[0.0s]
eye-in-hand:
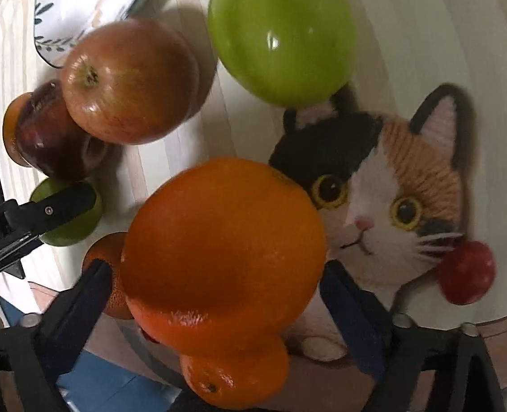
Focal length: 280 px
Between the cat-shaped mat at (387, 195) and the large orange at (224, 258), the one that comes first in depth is the large orange.
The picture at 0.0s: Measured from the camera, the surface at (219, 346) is 9.3 cm away.
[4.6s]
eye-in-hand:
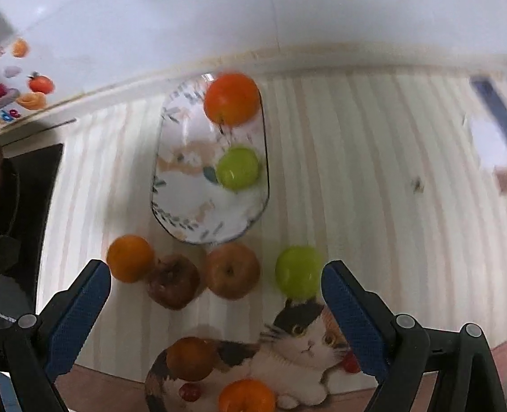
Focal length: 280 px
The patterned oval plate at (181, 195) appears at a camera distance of 36.8 cm.
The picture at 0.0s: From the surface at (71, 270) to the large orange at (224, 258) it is 23.3 cm.
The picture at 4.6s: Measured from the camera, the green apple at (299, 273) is 28.3 cm away.
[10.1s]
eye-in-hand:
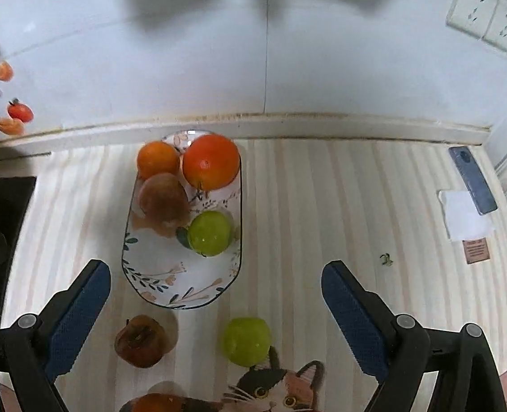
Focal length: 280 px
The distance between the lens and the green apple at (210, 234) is 32.5 cm.
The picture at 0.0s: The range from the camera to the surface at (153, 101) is 10.3 cm.
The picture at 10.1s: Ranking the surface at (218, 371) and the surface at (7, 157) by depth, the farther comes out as the surface at (7, 157).
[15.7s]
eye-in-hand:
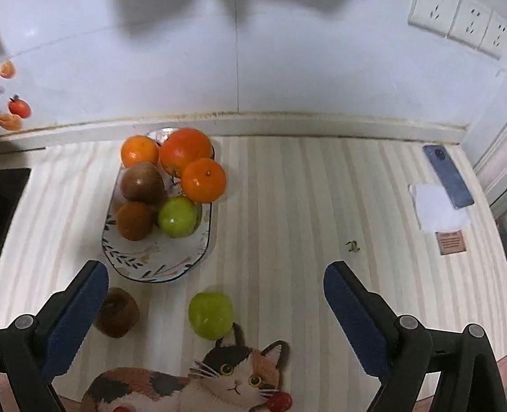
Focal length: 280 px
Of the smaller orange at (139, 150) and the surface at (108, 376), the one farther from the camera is the smaller orange at (139, 150).
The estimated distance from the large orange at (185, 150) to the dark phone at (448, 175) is 51.4 cm.
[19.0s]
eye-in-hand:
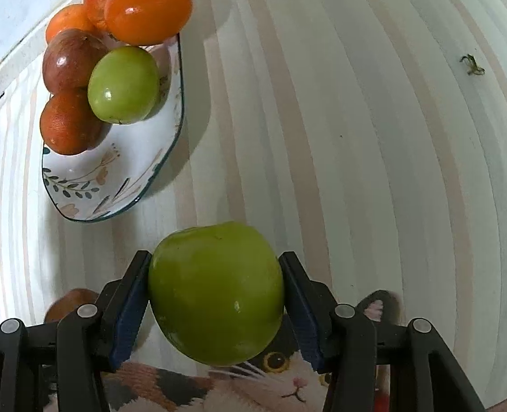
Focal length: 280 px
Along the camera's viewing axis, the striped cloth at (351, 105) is 16.1 cm out.
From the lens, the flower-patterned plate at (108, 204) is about 17.7 cm away.
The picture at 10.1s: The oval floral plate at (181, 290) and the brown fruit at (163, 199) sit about 11.7 cm from each other.
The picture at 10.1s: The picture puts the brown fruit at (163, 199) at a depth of 33.4 cm.
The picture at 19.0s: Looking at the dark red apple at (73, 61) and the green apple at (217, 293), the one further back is the dark red apple.
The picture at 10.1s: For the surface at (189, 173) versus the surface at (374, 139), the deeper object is the surface at (374, 139).
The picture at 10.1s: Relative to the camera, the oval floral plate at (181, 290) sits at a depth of 33.3 cm.
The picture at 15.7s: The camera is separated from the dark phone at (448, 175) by 47.0 cm.
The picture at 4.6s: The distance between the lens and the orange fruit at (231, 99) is 33.9 cm.
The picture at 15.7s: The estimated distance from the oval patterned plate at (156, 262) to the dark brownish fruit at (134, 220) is 6.6 cm.
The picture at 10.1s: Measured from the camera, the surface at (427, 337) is 6.6 cm away.
